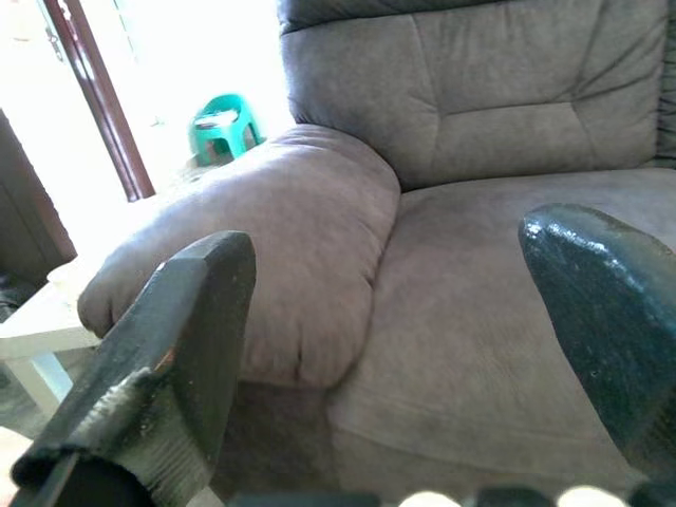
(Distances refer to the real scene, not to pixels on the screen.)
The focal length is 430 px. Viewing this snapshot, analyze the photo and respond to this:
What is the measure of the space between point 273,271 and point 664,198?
52.1cm

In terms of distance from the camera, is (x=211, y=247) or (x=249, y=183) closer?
(x=211, y=247)

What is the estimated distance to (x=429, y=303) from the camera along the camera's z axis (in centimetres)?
44.3

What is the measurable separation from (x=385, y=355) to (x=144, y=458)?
366 millimetres

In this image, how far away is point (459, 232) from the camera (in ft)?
1.793

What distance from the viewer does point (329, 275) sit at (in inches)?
15.63

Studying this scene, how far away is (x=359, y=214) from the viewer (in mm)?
532

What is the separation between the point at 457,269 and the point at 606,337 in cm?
41.3

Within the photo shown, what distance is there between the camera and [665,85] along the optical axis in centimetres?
69.0

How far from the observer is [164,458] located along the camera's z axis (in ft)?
0.211

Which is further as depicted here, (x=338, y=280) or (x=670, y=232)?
(x=670, y=232)

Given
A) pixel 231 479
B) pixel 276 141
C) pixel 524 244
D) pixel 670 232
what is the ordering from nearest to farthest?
pixel 524 244 < pixel 670 232 < pixel 231 479 < pixel 276 141

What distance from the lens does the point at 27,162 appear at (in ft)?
2.954

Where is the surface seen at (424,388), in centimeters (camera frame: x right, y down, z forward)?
(7.8, 12.9, 38.6)

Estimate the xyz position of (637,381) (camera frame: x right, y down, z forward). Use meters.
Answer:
(0.047, 0.021, 0.066)

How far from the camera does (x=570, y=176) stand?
2.184ft

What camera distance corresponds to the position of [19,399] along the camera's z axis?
1.088 m

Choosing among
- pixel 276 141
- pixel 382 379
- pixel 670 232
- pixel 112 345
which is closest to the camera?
pixel 112 345

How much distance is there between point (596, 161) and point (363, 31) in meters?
0.458

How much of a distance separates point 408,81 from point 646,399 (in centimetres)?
74.1

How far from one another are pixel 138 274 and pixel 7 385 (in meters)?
1.131

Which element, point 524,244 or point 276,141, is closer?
point 524,244

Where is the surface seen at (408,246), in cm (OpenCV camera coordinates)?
(9.0, 0.0, 55.1)
